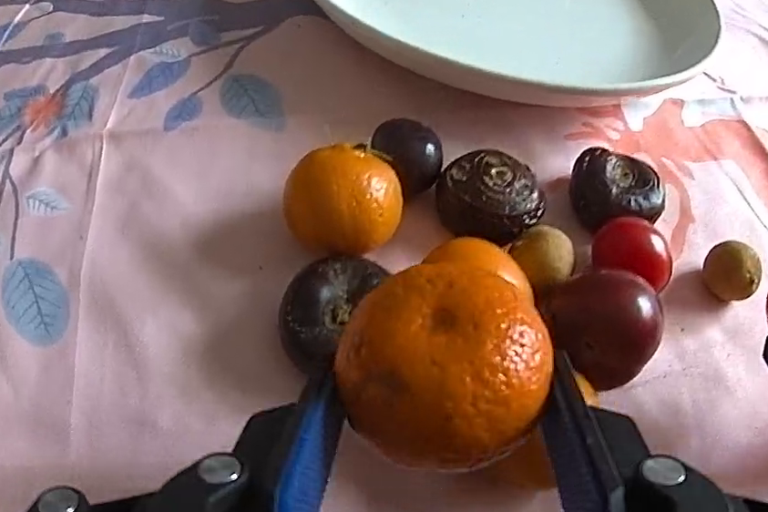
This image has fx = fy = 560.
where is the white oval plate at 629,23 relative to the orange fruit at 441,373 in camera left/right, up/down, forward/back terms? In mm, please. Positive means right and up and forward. [115, 148, 214]
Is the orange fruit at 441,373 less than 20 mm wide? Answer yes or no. No.
